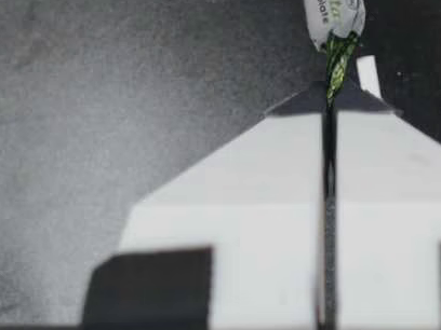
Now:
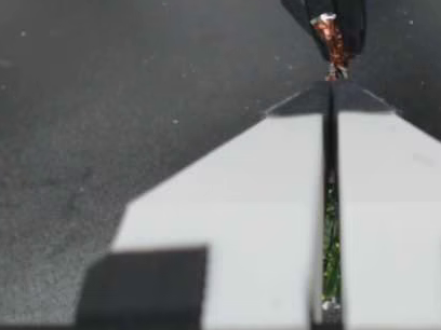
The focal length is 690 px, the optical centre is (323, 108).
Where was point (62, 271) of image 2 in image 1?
[31, 82]
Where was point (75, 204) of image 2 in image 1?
[35, 14]
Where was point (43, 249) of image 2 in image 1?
[9, 60]
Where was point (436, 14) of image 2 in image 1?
out of view
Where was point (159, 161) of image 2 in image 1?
out of view
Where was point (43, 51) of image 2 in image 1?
out of view
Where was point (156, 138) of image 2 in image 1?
out of view
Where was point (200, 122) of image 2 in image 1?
out of view
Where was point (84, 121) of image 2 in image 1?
out of view
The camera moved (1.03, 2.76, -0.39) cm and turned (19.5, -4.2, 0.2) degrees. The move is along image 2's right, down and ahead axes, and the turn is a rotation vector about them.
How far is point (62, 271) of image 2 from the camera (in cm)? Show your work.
Same point in image 1: (31, 82)
Lens distortion: small
With the camera's turn undone = (31, 82) rotated by (-19.5, 4.2, -0.2) degrees = (78, 322)
Shift in y = 322 − 271 = 51 px
Pixels from centre = 322 − 108 = 214 px
Depth = (focal length × move down − pixels from centre × move ahead) / shift = (690 × 2.76 − 214 × (-0.39)) / 51 = (1904.4 − (-83.46)) / 51 = 1987.86 / 51 = 39.0 cm
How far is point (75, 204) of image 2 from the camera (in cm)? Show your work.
Same point in image 1: (35, 14)
Lens distortion: small
With the camera's turn undone = (35, 14) rotated by (-19.5, 4.2, -0.2) degrees = (90, 252)
Shift in y = 252 − 204 = 48 px
Pixels from centre = 252 − 108 = 144 px
Depth = (focal length × move down − pixels from centre × move ahead) / shift = (690 × 2.76 − 144 × (-0.39)) / 48 = (1904.4 − (-56.16)) / 48 = 1960.56 / 48 = 40.8 cm
